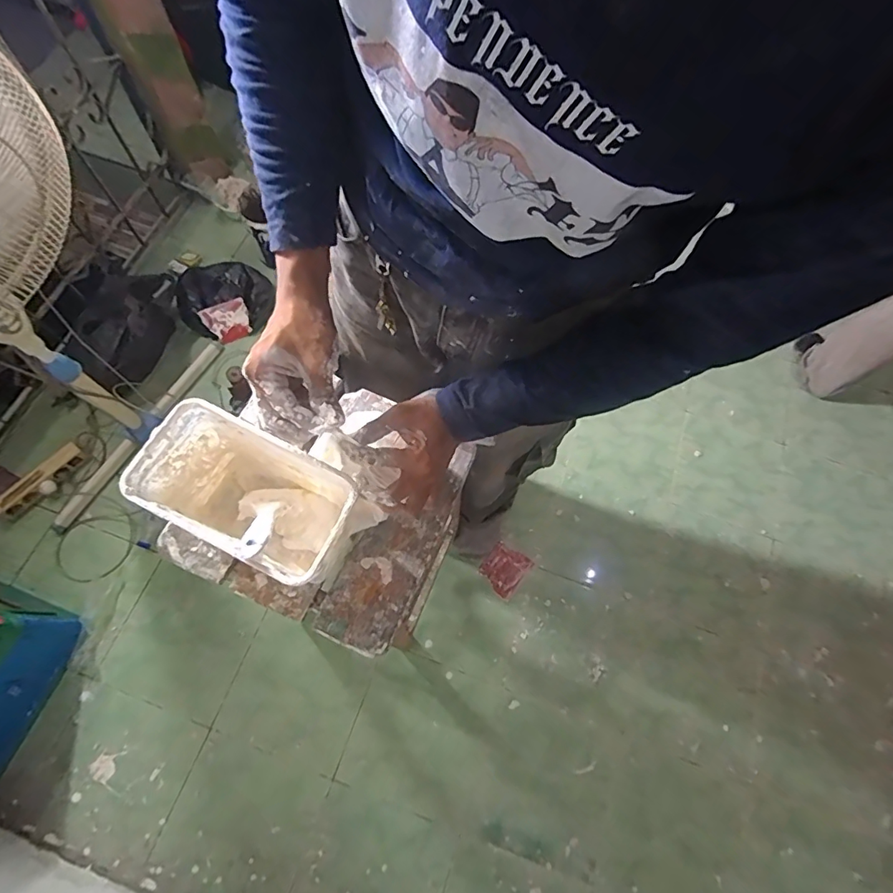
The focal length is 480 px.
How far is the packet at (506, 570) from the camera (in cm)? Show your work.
Endpoints: (525, 555), (496, 594)
Physical size ≈ 12.6 cm
Apparent size = sqrt((525 - 496)^2 + (594 - 555)^2) = 49 px
Distance from the camera = focal length * physical size / apparent size = 480 * 12.6 / 49 = 123.4 cm
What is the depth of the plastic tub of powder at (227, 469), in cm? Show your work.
Endpoints: (140, 448), (337, 556)
Physical size ≈ 23.5 cm
Apparent size = sqrt((337 - 140)^2 + (556 - 448)^2) = 225 px
Distance from the camera = focal length * physical size / apparent size = 480 * 23.5 / 225 = 50.1 cm
